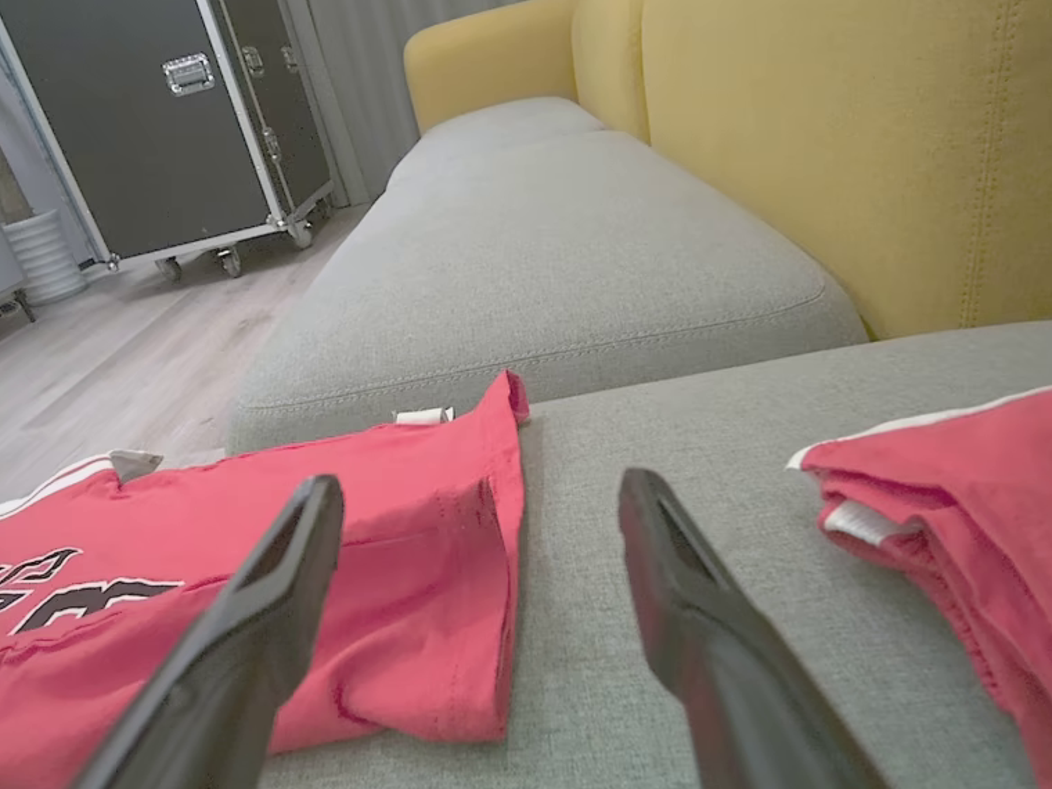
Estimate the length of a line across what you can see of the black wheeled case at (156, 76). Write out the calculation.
Actual size ~ 104.1 cm
Edges: (37, 115), (287, 34)
Size in pixels = sqrt((287 - 37)**2 + (115 - 34)**2) = 263 px
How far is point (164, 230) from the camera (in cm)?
252.4
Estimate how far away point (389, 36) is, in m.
3.19
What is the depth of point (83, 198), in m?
2.47
